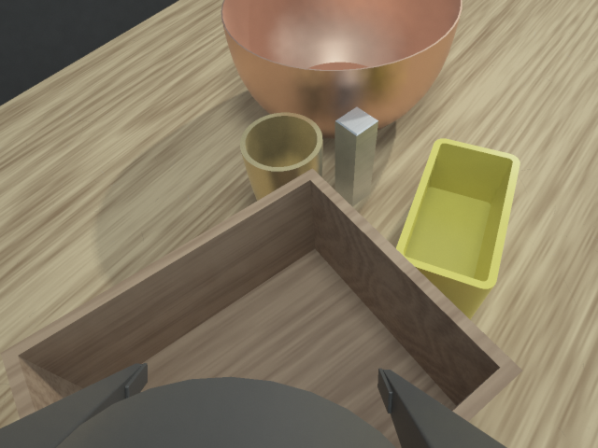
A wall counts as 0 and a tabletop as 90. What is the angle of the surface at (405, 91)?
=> About 7 degrees.
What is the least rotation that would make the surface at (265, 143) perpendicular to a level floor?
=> About 2 degrees.
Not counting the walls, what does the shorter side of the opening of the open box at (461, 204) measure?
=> About 1.8 inches.
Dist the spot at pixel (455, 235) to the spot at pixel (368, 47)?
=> About 8.6 inches.
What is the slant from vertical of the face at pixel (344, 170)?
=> About 0 degrees.
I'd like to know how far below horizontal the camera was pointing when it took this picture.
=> About 55 degrees.
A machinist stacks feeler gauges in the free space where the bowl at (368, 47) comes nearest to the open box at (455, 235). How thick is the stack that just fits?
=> About 1.6 inches.
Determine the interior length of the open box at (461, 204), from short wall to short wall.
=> About 3.8 inches.
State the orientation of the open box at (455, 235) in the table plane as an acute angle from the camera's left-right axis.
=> About 66 degrees.
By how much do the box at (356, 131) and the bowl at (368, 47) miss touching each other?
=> About 0.4 inches.
